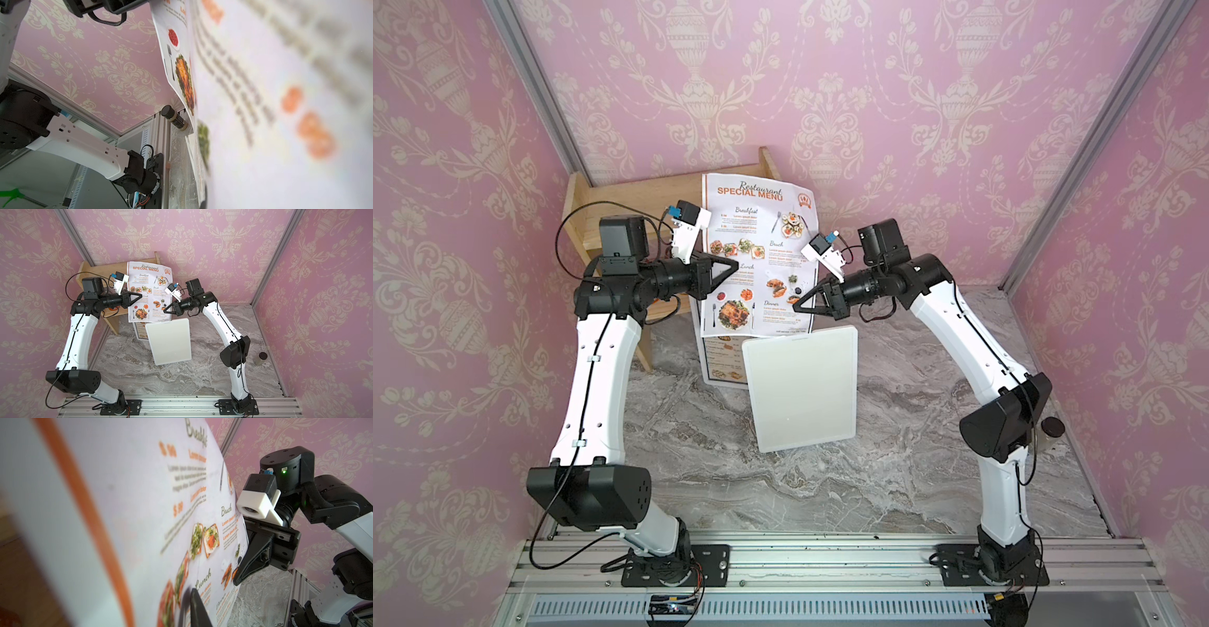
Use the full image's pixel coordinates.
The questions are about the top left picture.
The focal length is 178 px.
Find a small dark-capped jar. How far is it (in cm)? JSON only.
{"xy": [175, 118], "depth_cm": 61.9}
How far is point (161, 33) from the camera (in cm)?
18.3
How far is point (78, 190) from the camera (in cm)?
78.3
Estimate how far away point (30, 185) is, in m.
1.209
